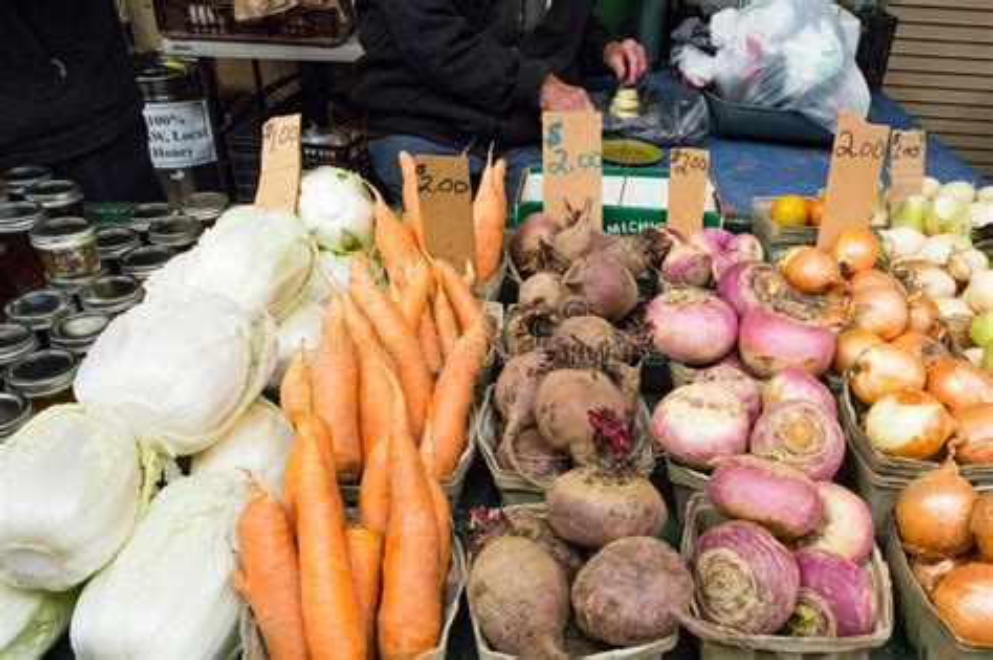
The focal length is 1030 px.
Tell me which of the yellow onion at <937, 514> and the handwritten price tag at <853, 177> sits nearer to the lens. yellow onion
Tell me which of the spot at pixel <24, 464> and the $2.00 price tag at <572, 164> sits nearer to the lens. spot at pixel <24, 464>
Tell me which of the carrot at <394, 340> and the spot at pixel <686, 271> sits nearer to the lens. carrot at <394, 340>
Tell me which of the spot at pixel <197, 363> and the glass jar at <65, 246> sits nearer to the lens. spot at pixel <197, 363>
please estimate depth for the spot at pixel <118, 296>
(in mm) 1000
